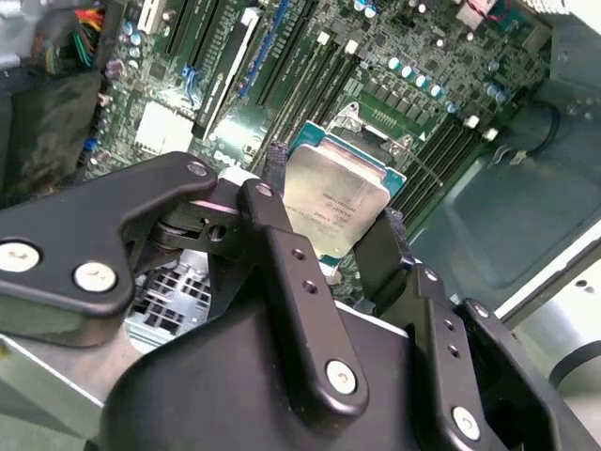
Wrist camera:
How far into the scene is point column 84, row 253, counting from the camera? 64 millimeters
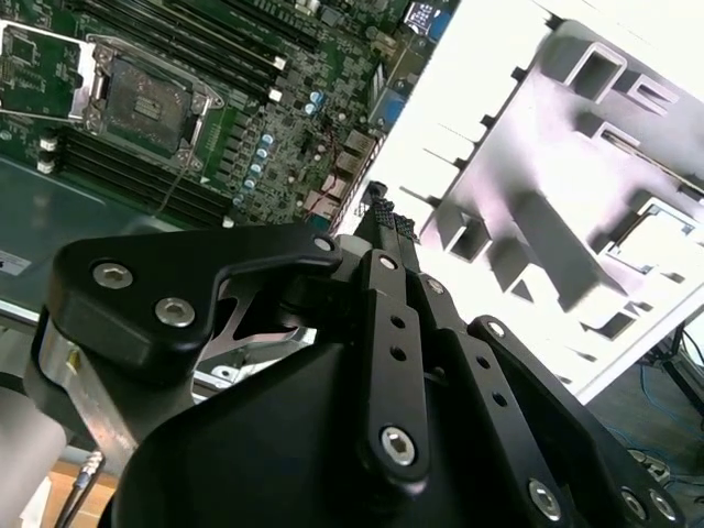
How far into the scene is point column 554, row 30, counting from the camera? 310 millimeters
